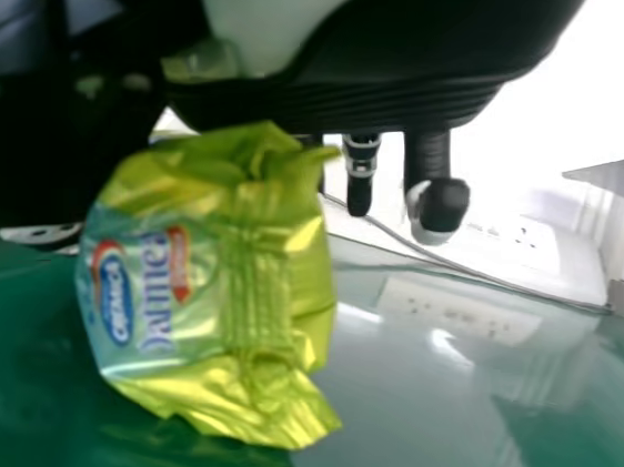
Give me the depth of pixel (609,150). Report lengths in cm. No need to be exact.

51 cm or so.

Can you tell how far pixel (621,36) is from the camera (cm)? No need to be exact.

I'd estimate 49 cm.

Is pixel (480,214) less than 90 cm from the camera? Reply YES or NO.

YES

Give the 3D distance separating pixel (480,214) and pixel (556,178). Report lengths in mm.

It's about 143 mm.

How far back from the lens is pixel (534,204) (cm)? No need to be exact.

About 54 cm.

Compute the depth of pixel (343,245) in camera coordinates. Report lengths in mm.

459 mm.

